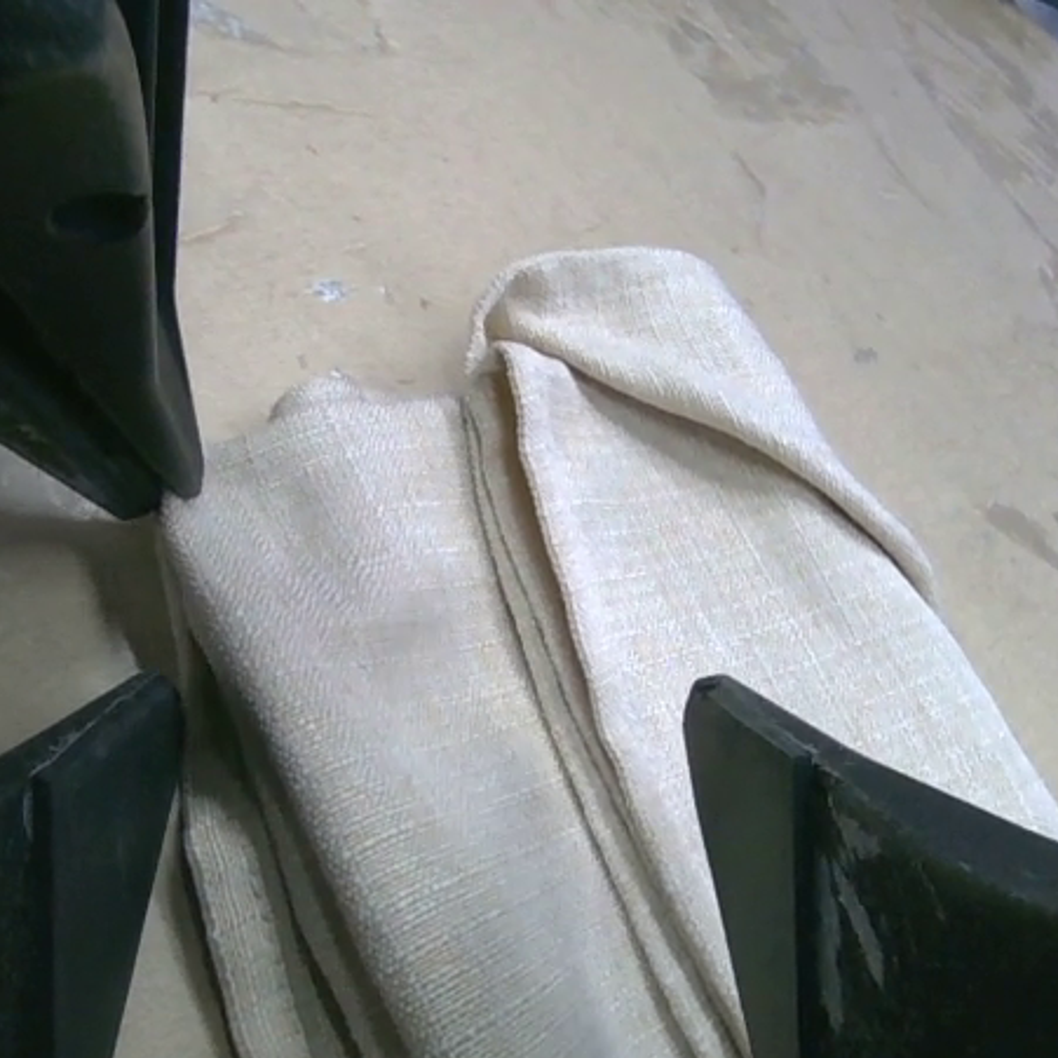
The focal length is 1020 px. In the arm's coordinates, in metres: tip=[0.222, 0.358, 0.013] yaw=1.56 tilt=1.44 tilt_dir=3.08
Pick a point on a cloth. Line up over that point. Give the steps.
Cloth: at (475, 564)
Where the gripper would land: (420, 693)
Offset right in the picture: about 0.010 m
Offset up in the picture: about 0.026 m
Picture right, in the arm's axes = (cos(yaw), sin(yaw)) = (cos(1.56), sin(1.56)) = (0.011, 1.000)
Picture up, in the arm's axes = (-sin(yaw), cos(yaw)) = (-1.000, 0.011)
Move = offset right * picture right + offset up * picture up = 0.010 * (0.011, 1.000) + 0.026 * (-1.000, 0.011) = (-0.026, 0.010) m
Target = tip + move = (0.222, 0.358) + (-0.026, 0.010) = (0.196, 0.368) m
Length of the move = sqrt((-0.026)^2 + 0.010^2) = 0.028 m
Lined up before moving (within 0.02 m)? 0.028 >= 0.02, so no
